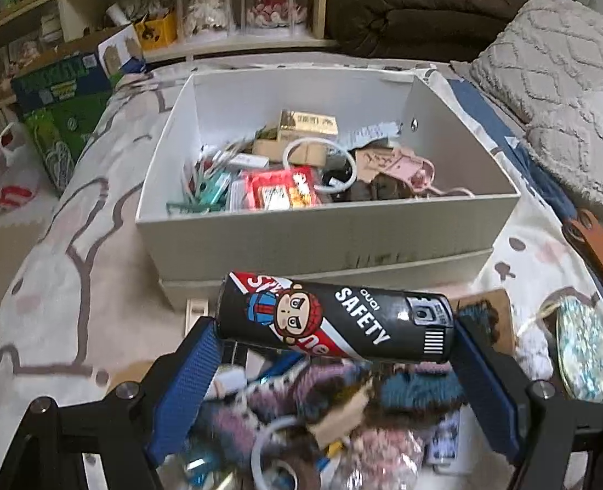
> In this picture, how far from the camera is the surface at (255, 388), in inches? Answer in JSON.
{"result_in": 8}
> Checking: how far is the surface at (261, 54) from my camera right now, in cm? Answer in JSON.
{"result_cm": 72}
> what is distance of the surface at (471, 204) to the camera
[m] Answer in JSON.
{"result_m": 0.24}
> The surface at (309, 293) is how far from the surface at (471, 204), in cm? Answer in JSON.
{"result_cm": 19}
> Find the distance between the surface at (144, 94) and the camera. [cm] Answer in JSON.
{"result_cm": 55}
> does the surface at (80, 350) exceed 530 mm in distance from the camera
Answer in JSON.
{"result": false}
